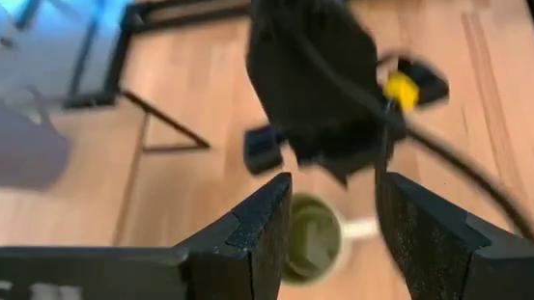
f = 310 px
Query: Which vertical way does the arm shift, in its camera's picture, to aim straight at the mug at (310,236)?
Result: down
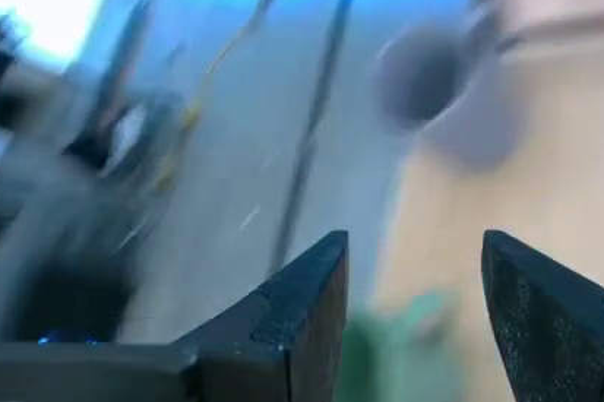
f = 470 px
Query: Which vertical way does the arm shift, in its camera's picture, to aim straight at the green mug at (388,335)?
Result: down
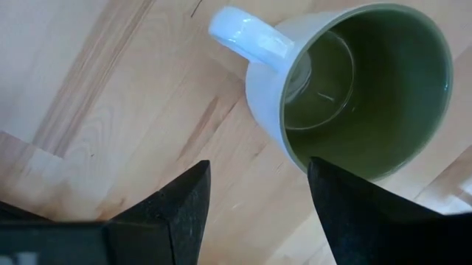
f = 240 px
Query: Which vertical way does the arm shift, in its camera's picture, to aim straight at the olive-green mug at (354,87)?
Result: up
